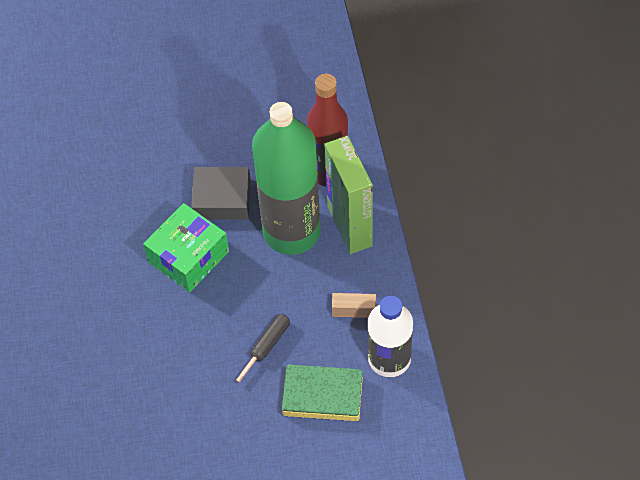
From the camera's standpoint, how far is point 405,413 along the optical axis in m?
2.105

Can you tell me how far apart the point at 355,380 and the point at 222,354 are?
0.202 metres

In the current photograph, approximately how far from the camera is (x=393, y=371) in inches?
83.41

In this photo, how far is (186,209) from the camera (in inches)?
87.37

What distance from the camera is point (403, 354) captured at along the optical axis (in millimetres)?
2083

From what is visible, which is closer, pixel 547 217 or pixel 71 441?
pixel 71 441

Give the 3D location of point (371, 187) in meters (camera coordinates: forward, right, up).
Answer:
(2.099, 0.073, 0.074)

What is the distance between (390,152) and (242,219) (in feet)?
3.143

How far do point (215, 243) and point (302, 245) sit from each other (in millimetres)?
132

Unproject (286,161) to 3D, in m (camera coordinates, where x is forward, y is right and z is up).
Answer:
(2.033, -0.046, 0.107)

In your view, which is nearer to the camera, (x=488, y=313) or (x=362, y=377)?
(x=362, y=377)

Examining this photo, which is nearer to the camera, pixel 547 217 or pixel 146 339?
pixel 146 339

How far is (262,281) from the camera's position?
7.281ft

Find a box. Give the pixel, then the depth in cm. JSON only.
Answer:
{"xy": [221, 192], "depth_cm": 225.8}

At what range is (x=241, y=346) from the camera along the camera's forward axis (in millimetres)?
2166

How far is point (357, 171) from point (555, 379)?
96.7cm

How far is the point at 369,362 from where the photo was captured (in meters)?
2.141

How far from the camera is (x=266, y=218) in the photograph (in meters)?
2.177
